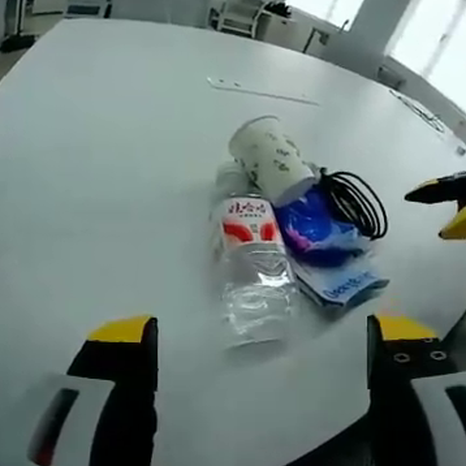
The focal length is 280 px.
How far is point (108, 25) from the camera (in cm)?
66.4
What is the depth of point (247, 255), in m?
0.201
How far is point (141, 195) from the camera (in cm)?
26.3
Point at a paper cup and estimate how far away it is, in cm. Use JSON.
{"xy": [274, 159], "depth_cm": 26.3}
